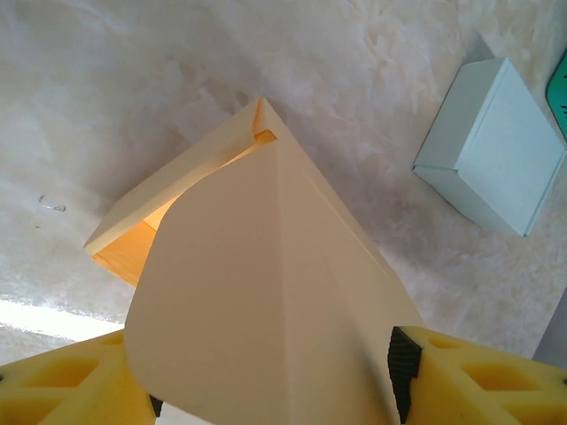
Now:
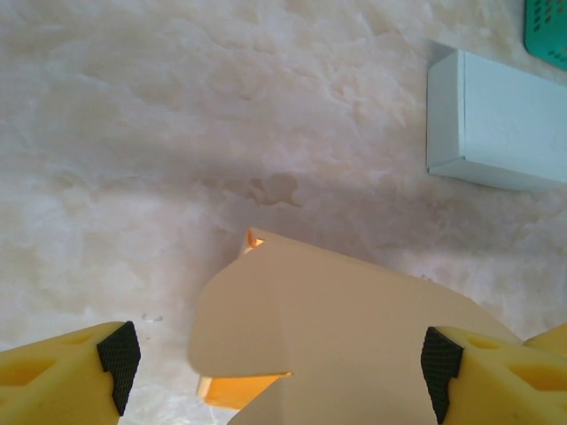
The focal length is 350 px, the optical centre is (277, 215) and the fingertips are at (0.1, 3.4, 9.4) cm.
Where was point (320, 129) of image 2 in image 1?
[334, 71]
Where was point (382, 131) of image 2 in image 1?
[392, 106]
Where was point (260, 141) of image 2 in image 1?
[267, 50]
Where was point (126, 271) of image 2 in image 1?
[36, 133]
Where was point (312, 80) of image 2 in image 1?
[352, 8]
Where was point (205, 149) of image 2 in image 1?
[197, 23]
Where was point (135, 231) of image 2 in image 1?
[67, 87]
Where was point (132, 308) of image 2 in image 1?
[28, 182]
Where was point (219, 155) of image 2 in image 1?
[212, 41]
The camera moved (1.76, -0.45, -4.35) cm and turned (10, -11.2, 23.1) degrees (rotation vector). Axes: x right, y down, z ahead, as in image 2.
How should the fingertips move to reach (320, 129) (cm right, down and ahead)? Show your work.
Same point in image 1: (334, 71)
Lens distortion: small
Without the rotation = (334, 71) rotated by (-10, 11.2, -23.1) degrees = (351, 110)
Disparity in x = 351 - 320 = 31 px
Pixels from centre = 351 - 277 = 74 px
Depth = (focal length · move right - pixels from centre · move ahead) / disparity = (350 · 1.76 - 74 · (-4.35)) / 31 = (616 - (-321.9)) / 31 = 937.9 / 31 = 30.3 cm
Right of the camera = (x - centre x) · depth / focal length = (320 - 277) · 30.3 / 350 = 3.7 cm
Down from the camera = (y - centre y) · depth / focal length = (129 - 215) · 30.3 / 350 = -7.4 cm
From the fingertips = (right, down, depth) - fingertips = (3.7, -7.4, 30.3) - (0.1, 3.4, 9.4) = (3.6, -10.8, 20.9) cm
Would the fingertips close on that exact spot? no
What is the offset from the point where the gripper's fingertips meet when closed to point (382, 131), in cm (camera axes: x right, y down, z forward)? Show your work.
Same point in image 1: (392, 106)
Lens distortion: small
Without the rotation = (392, 106) rotated by (-10, 11.2, -23.1) degrees = (421, 113)
Disparity in x = 421 - 382 = 39 px
Pixels from centre = 421 - 277 = 144 px
Depth = (focal length · move right - pixels from centre · move ahead) / disparity = (350 · 1.76 - 144 · (-4.35)) / 39 = (616 - (-626.4)) / 39 = 1242.4 / 39 = 31.9 cm
Right of the camera = (x - centre x) · depth / focal length = (382 - 277) · 31.9 / 350 = 9.6 cm
Down from the camera = (y - centre y) · depth / focal length = (131 - 215) · 31.9 / 350 = -7.7 cm
From the fingertips = (right, down, depth) - fingertips = (9.6, -7.7, 31.9) - (0.1, 3.4, 9.4) = (9.5, -11.1, 22.5) cm
Would the fingertips close on that exact spot? no
